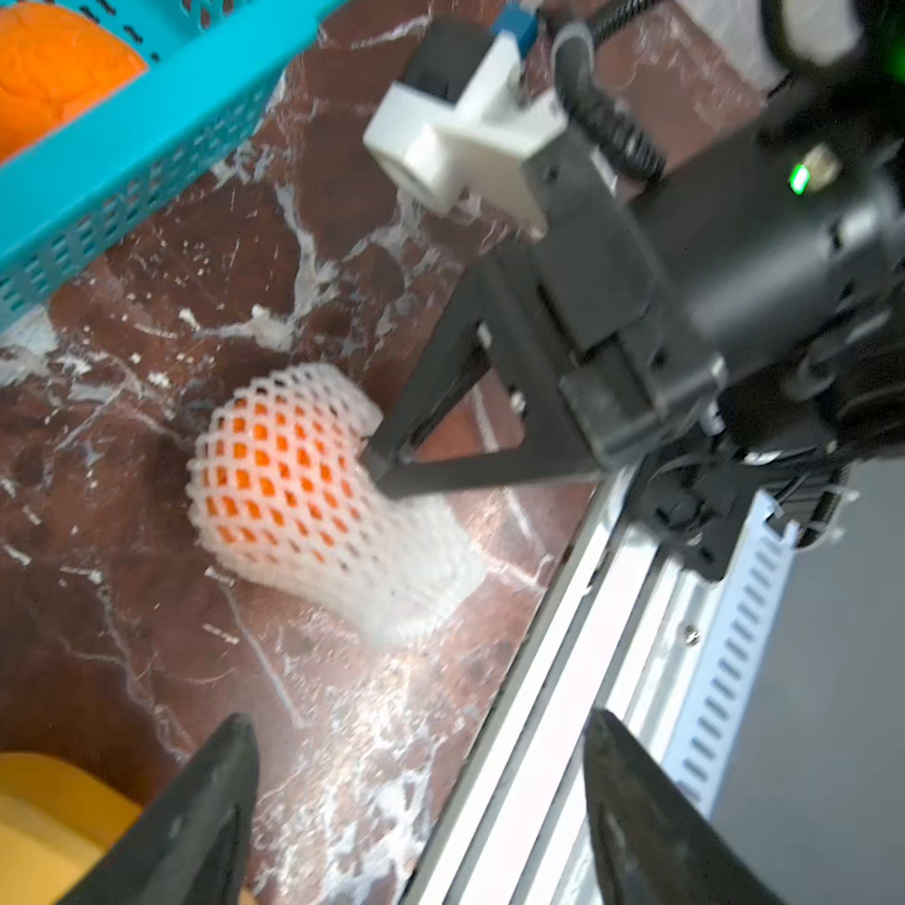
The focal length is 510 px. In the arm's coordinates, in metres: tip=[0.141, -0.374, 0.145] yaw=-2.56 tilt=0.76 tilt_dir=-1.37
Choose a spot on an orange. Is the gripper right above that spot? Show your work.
Orange: pixel (41, 64)
Where the gripper would land: (315, 645)
Gap right in the image ~ -0.102 m
Gap up in the image ~ 0.173 m
Image right, in the arm's axes = (cos(yaw), sin(yaw)) = (cos(-2.56), sin(-2.56)) = (-0.836, -0.549)
Image up, in the arm's axes = (-sin(yaw), cos(yaw)) = (0.549, -0.836)
Move = gap right * image right + gap up * image up = -0.102 * (-0.836, -0.549) + 0.173 * (0.549, -0.836) = (0.180, -0.089) m
Goal = tip + move = (0.141, -0.374) + (0.180, -0.089) = (0.321, -0.463) m
Length of the move = sqrt(0.180**2 + (-0.089)**2) = 0.201 m
Lined up (within 0.02 m)? 0.201 >= 0.02, so no
